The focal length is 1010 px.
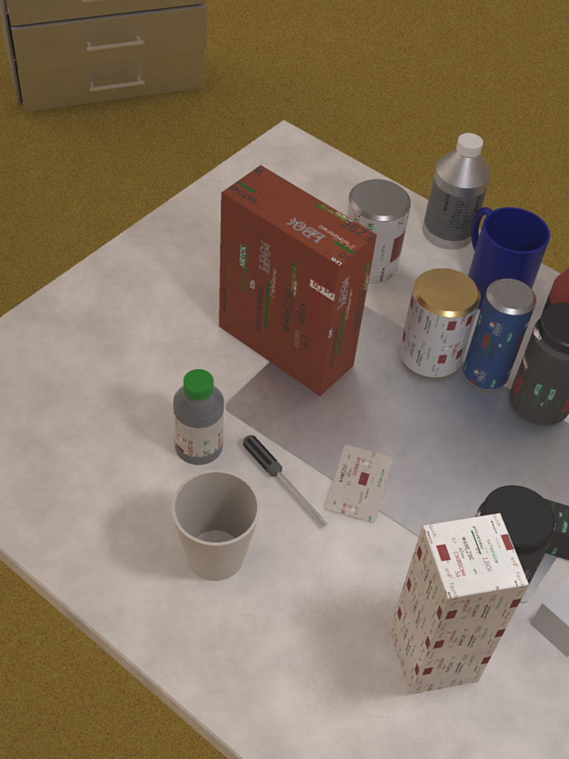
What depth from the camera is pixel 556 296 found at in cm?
110.5

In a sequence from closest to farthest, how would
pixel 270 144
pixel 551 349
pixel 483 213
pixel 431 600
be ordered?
pixel 431 600
pixel 551 349
pixel 483 213
pixel 270 144

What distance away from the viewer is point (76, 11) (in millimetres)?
2690

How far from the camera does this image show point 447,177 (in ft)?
4.040

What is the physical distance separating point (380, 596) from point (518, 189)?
2.066m

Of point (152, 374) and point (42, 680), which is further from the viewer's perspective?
point (42, 680)

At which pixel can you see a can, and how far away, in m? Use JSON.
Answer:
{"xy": [383, 219], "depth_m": 1.175}

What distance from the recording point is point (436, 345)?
3.667 ft

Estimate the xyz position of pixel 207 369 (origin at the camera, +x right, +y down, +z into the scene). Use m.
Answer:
(-0.088, -0.011, 1.155)

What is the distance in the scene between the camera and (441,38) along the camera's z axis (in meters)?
3.290

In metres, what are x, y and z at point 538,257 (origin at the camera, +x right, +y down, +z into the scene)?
(0.294, -0.141, 1.172)

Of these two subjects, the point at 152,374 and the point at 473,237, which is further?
the point at 473,237

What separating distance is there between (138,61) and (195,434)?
6.965ft

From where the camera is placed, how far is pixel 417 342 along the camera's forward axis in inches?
44.40

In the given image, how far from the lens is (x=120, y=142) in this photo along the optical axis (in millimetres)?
2854

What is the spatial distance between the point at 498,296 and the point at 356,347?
0.171 metres

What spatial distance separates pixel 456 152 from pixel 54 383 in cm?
55.1

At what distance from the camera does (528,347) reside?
3.535ft
